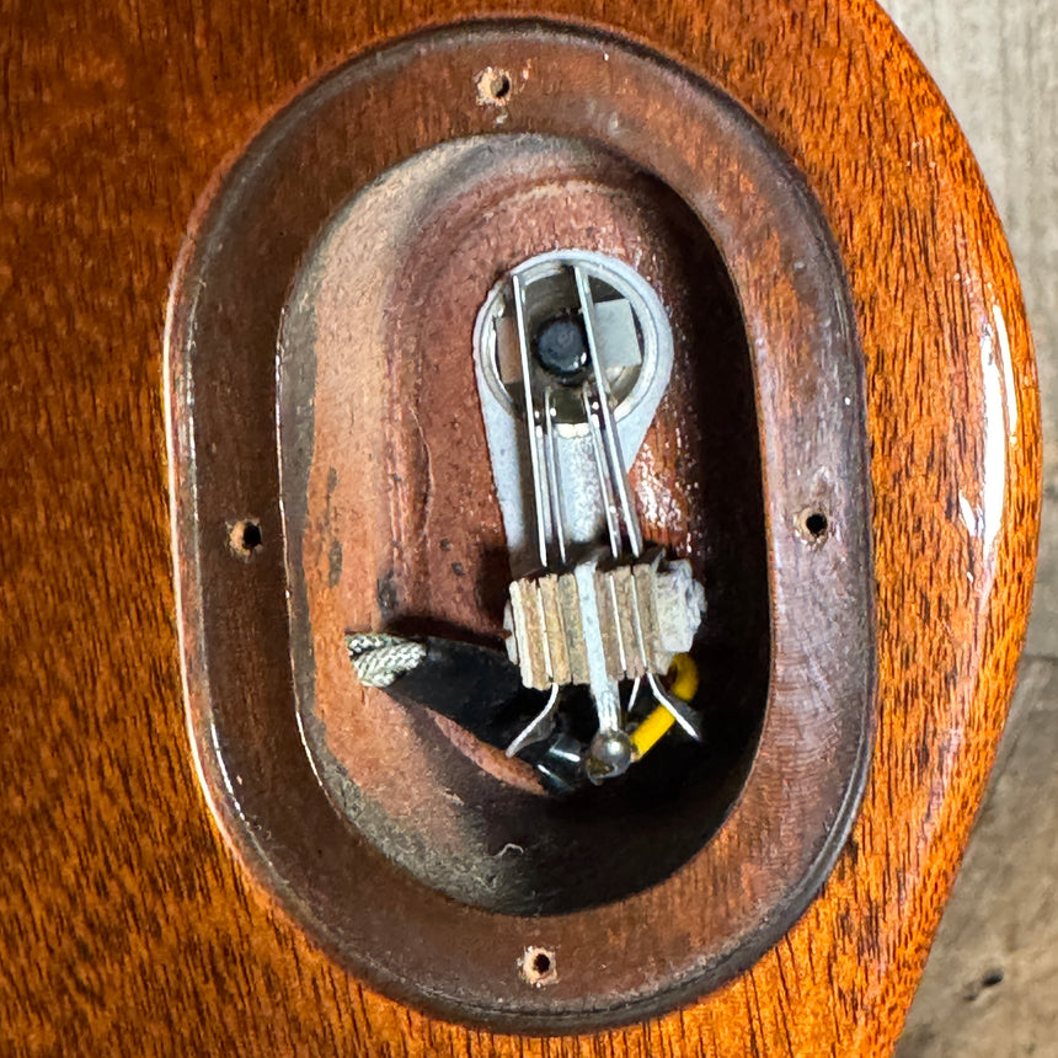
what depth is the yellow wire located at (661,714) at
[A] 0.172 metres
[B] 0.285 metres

[A]

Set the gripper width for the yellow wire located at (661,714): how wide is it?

0.002 metres

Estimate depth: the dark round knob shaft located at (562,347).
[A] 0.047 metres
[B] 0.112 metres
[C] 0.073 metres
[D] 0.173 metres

[D]

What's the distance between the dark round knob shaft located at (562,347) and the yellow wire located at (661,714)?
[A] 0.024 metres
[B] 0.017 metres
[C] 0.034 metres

[C]

